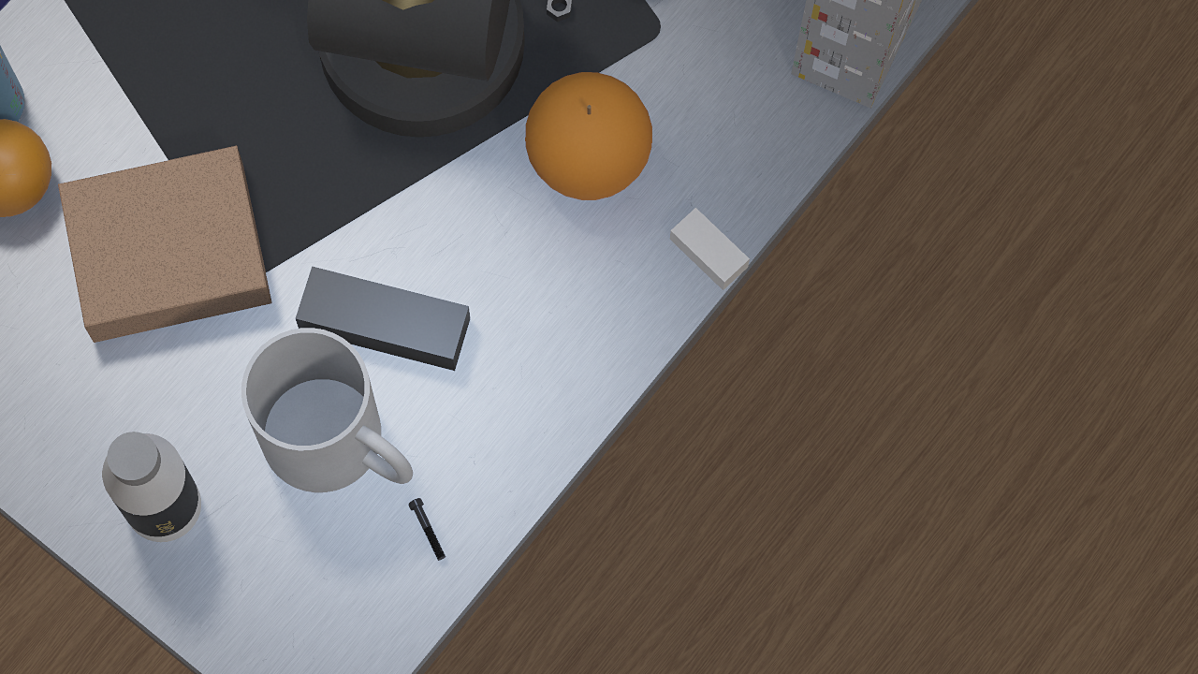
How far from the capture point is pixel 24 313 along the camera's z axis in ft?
5.357

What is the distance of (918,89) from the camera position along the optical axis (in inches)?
105.09

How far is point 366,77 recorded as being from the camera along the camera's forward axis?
1.648 meters

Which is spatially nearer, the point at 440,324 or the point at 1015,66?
the point at 440,324

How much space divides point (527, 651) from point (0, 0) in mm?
813

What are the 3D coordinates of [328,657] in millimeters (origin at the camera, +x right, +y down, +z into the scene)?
(-170, 201, 1565)

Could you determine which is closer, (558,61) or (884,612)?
(558,61)

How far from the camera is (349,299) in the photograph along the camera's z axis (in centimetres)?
161.1

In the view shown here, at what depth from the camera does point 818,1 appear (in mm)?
1576

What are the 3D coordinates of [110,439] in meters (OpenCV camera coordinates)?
(-0.315, 0.066, 1.607)

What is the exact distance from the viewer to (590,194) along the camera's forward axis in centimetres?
162.0

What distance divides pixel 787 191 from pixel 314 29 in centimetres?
33.3

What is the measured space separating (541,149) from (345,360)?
18.9 cm

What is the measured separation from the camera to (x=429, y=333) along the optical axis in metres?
1.604

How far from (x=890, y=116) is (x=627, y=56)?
1009 mm

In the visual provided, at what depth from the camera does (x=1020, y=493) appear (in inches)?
99.68

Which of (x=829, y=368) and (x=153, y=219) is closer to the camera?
(x=153, y=219)
